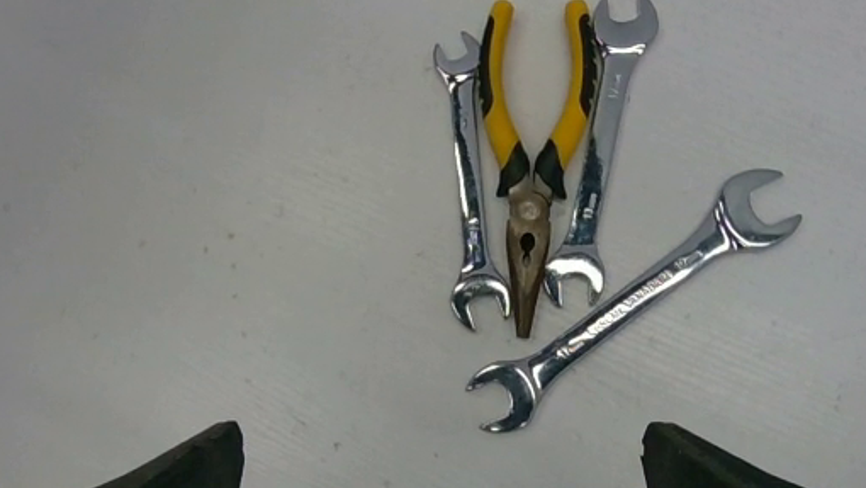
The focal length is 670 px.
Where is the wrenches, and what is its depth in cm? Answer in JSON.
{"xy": [469, 181], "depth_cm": 33.1}
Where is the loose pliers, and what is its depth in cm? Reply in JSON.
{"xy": [528, 206], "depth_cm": 31.8}
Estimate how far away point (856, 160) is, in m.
0.31
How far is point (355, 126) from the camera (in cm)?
34.2
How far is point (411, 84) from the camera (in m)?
0.34
